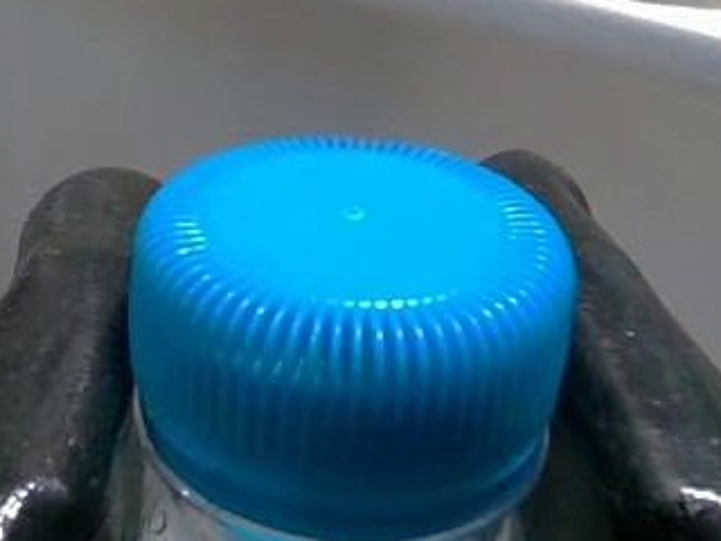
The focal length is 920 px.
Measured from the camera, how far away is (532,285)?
64 mm

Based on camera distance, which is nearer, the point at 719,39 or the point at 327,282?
the point at 327,282

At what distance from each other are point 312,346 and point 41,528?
20mm

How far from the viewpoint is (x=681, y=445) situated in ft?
0.21

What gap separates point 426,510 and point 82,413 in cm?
2.4

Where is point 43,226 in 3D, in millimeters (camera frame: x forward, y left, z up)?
(78, 28, 4)

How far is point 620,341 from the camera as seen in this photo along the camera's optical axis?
0.07m

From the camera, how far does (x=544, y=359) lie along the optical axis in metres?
0.06

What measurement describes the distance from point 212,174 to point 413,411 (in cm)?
2.6

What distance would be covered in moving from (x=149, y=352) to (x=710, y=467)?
3.8 cm

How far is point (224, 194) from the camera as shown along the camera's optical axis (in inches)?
2.73

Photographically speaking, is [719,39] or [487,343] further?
[719,39]

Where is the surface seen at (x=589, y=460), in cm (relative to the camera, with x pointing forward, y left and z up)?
(6.7, -1.5, -1.3)

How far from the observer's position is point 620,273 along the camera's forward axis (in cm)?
7.7

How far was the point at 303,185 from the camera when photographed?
71 millimetres

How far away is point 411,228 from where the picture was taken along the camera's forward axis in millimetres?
67

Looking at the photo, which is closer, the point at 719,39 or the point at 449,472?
the point at 449,472

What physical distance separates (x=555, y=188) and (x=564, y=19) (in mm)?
73

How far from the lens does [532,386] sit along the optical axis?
64mm

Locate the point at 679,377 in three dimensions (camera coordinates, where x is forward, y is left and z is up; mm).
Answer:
(68, -22, -7)
